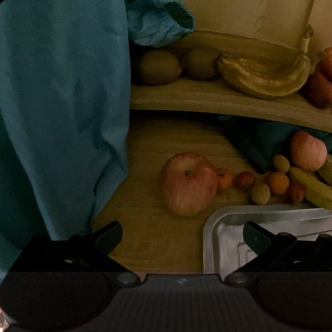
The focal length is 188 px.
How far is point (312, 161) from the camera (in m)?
0.216
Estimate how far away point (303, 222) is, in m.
0.212
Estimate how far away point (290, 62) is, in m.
0.202
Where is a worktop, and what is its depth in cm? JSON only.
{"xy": [143, 230], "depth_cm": 20.2}
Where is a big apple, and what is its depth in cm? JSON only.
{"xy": [187, 184], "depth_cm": 18.0}
